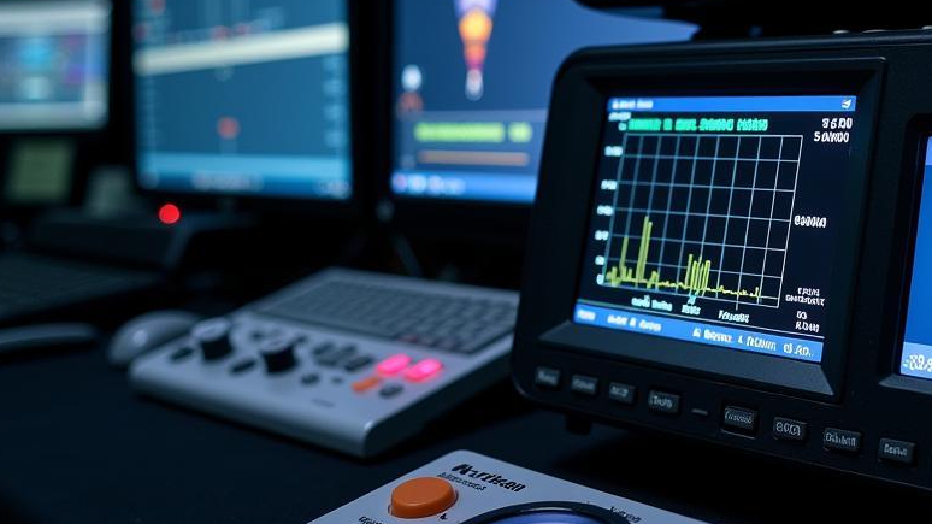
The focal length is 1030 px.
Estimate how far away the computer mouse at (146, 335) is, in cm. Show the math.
Opposite edges: (109, 361), (193, 315)
Actual size ≈ 9.2 cm
Apparent size = √((193 − 109)² + (361 − 315)²) = 96 px
Distance = focal length × actual size / apparent size = 1030 × 9.2 / 96 = 98.7 cm
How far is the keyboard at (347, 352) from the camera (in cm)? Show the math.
Opposite edges: (164, 342), (493, 386)
Actual size ≈ 25.6 cm
Apparent size = √((493 − 164)² + (386 − 342)²) = 332 px
Distance = focal length × actual size / apparent size = 1030 × 25.6 / 332 = 79.4 cm
